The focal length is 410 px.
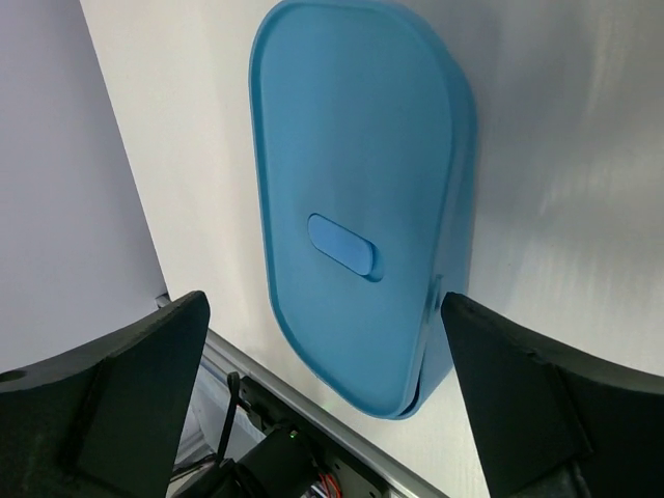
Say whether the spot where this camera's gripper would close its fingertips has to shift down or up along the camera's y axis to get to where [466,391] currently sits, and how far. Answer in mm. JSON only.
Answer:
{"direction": "down", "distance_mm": 26}

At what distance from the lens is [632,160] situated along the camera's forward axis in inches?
5.27

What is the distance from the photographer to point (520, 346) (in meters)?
0.095

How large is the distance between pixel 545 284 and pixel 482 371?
76 mm

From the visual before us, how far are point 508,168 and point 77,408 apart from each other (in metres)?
0.161

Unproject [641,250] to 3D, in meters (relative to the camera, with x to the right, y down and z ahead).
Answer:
(0.109, -0.001, 0.142)

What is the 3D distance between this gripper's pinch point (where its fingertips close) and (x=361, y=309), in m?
0.040

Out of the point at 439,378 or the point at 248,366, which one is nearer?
the point at 439,378

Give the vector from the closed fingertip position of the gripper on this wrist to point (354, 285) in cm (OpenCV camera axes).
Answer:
(1.1, -0.4, 3.4)

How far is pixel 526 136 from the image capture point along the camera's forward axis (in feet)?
0.504

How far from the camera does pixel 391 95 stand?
0.131 meters

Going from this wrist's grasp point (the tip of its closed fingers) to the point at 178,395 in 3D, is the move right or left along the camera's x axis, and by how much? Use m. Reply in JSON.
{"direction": "left", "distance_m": 0.045}

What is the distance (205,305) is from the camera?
148mm

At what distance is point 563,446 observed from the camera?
7.5cm

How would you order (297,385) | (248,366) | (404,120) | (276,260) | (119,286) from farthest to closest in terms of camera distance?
(119,286) > (248,366) > (297,385) > (276,260) > (404,120)

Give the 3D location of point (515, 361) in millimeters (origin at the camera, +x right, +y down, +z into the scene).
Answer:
(43, 26, 95)

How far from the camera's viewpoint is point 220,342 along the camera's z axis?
46.3cm

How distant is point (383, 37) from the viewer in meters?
0.125

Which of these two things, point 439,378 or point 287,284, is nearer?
point 439,378

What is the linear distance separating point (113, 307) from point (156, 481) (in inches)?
19.99

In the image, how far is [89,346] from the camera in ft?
0.313

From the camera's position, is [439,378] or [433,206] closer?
[433,206]

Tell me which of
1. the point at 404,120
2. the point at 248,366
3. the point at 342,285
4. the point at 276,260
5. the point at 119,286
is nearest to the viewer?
the point at 404,120

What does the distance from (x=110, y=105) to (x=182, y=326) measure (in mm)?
450

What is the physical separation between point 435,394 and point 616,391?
0.640 ft

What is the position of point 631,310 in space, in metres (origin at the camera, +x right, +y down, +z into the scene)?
(0.113, 0.022, 0.152)

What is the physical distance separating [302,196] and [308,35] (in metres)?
0.066
